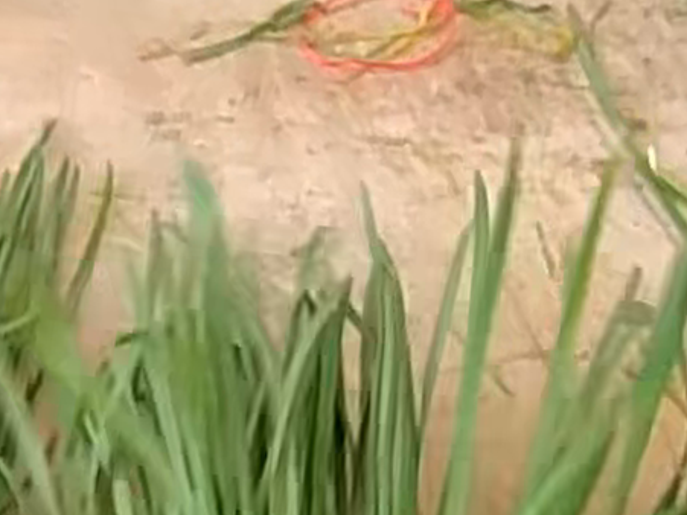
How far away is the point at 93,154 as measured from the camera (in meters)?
0.699

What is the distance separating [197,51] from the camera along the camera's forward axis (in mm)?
774

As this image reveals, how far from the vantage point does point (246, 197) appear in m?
0.671

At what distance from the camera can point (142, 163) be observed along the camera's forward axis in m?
0.690

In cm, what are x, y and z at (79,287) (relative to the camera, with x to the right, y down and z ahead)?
(-13.4, 1.5, 61.4)

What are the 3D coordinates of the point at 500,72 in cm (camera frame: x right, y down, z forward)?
(9.6, -11.4, 75.2)

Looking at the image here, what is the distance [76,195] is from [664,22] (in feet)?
1.269

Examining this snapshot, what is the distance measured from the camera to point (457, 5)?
2.641 ft

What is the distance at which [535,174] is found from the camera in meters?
0.685

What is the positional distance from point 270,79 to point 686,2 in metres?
0.277

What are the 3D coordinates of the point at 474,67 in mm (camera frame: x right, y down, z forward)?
(81, -117, 758)

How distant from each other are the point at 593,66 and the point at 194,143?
24.9 centimetres

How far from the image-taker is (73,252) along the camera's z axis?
634 millimetres

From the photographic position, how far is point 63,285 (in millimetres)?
612

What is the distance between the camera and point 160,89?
0.745m

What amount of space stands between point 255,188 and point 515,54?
20.1 cm

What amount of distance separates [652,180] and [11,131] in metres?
0.368

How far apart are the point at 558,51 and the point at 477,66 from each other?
52 millimetres
